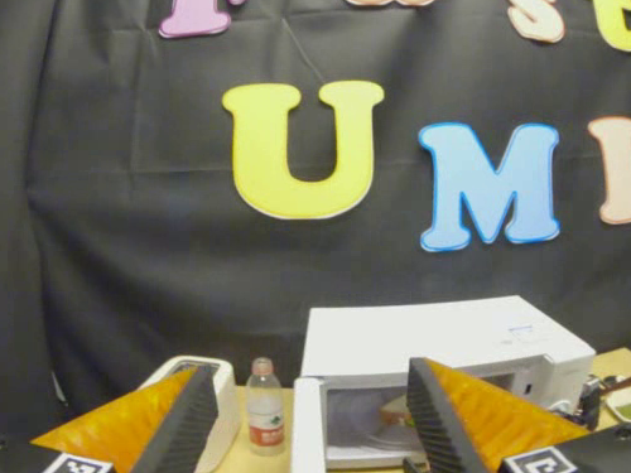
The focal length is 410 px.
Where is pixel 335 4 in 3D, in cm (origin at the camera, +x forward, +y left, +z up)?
(84.5, -5.1, 64.9)

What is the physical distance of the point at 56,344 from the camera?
33.55 inches

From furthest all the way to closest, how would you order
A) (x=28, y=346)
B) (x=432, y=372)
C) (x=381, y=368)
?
1. (x=28, y=346)
2. (x=381, y=368)
3. (x=432, y=372)

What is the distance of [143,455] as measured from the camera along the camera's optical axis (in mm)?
88

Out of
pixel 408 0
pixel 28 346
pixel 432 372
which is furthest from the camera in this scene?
pixel 408 0

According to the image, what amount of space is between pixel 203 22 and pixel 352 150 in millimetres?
527

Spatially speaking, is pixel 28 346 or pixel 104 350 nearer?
pixel 28 346

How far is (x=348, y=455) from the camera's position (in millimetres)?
634

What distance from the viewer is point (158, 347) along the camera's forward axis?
86.7cm

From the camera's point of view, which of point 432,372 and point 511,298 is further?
point 511,298

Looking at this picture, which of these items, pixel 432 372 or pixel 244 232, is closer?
pixel 432 372

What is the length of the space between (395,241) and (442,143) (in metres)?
0.28

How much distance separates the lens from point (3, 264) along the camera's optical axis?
67.0 centimetres

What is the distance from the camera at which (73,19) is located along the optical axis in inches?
29.84

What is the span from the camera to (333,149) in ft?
2.86

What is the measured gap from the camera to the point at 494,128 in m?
0.87

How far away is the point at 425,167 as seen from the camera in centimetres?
87.7

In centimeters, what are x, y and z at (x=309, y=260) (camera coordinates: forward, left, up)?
(87.2, 1.2, -6.0)

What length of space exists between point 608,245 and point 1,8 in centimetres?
166.8

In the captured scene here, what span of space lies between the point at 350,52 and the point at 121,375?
3.454 feet

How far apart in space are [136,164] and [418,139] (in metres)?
0.64

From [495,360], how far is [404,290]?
1.276ft

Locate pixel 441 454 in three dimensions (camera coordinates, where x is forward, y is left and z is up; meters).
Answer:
(0.100, -0.037, -0.076)
